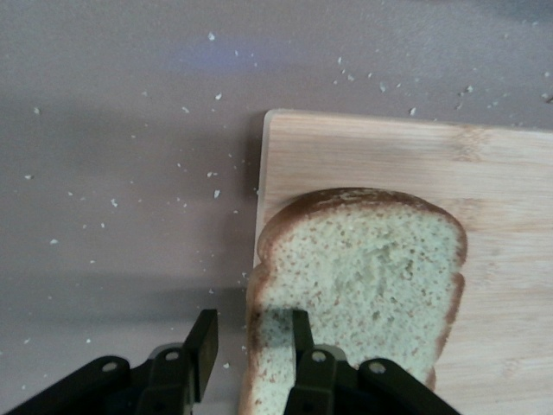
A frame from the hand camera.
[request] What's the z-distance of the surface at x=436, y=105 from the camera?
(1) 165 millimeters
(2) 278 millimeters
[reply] 1
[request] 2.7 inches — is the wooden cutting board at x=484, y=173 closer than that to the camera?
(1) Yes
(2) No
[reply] 2
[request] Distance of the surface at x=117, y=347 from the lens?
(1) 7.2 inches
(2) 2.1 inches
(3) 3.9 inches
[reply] 1
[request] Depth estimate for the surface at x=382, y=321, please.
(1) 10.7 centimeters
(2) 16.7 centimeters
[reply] 2
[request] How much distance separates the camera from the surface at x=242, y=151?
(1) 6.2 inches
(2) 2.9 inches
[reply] 1
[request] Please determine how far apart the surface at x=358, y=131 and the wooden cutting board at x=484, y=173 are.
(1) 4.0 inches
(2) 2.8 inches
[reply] 2
